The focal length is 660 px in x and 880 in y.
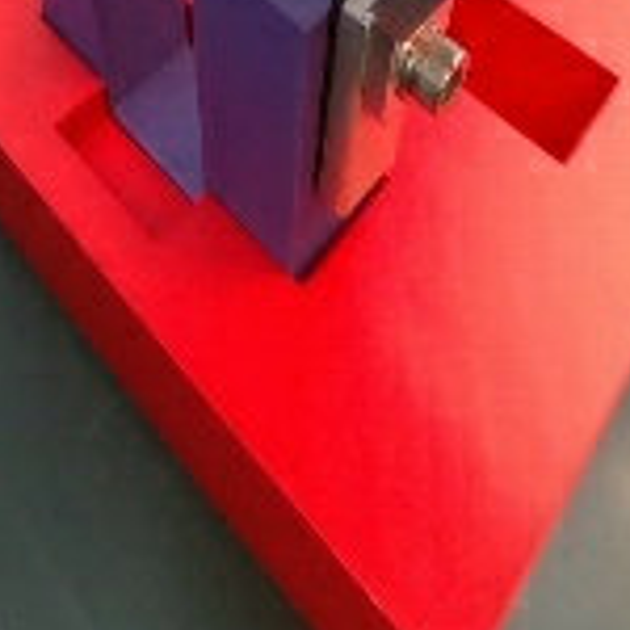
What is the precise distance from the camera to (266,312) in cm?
14.9

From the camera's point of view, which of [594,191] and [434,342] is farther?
[594,191]

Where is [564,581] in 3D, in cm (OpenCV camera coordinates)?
(6.6, 5.3, 18.6)

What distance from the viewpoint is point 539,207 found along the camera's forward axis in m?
0.168

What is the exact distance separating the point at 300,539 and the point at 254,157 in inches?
2.42

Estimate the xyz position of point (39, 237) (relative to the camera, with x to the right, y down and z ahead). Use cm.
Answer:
(-7.8, -1.6, 18.0)

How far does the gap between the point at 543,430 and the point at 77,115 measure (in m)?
0.129

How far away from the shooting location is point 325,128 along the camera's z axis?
128 millimetres

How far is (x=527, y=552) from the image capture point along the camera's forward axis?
0.133 m

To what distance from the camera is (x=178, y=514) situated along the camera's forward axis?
7.19 inches

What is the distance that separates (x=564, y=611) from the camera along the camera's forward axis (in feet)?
0.599

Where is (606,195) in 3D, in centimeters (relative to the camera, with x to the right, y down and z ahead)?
(7.3, -2.3, 17.1)

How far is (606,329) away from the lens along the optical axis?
0.508 feet

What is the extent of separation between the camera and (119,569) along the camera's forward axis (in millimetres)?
175

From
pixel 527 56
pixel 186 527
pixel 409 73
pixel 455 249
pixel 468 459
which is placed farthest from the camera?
pixel 527 56

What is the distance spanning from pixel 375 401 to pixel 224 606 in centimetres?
6.4

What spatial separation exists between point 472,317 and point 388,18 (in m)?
0.063

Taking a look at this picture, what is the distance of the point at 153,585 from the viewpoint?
17.4 centimetres

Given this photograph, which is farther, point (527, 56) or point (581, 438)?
point (527, 56)

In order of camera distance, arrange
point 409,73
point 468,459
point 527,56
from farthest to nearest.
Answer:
1. point 527,56
2. point 468,459
3. point 409,73

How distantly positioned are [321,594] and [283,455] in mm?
29

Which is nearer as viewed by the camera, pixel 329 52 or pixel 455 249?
pixel 329 52

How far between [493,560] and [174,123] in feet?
0.387
